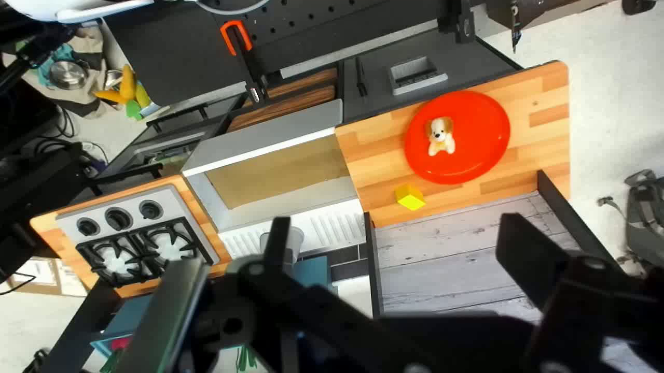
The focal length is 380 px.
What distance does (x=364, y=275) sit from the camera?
0.745 meters

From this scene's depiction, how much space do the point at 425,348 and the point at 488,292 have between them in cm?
57.6

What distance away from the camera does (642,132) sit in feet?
4.304

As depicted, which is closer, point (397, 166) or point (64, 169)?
point (397, 166)

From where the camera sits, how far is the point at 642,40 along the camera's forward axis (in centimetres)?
115.5

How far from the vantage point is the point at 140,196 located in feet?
2.549

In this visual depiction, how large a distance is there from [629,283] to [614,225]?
1701mm

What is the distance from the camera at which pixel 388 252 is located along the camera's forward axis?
0.735m

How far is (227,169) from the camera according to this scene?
0.863m

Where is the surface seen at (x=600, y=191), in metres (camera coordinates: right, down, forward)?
(1.007, 0.017, 1.423)

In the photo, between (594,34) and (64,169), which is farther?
(64,169)

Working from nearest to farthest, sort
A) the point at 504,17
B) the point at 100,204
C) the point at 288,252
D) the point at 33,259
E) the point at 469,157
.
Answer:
the point at 288,252 < the point at 469,157 < the point at 100,204 < the point at 504,17 < the point at 33,259

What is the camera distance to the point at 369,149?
71.2 centimetres

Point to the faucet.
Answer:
[296, 239]

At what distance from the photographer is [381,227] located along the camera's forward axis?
800 millimetres

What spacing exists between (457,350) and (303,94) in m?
0.915

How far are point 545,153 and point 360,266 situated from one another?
0.408 m

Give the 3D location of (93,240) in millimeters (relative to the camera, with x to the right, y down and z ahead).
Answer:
(-524, 118, 840)
